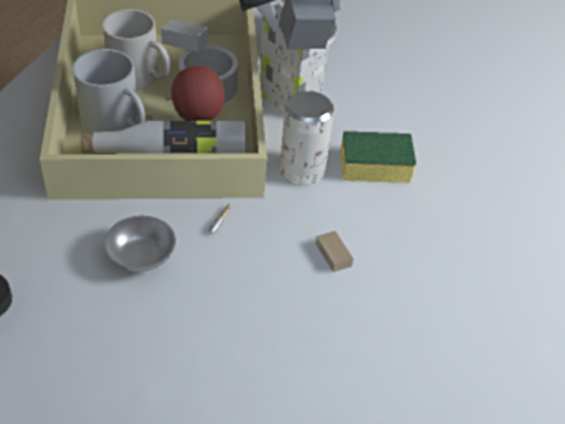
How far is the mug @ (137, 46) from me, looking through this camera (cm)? 121.4
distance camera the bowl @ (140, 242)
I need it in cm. 104.7
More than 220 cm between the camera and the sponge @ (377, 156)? no
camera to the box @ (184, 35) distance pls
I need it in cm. 125.6
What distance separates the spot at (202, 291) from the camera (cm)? 100.3
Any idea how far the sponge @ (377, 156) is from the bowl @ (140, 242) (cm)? 35.5
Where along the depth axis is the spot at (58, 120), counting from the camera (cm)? 113.7
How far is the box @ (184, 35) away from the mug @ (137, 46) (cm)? 8.3
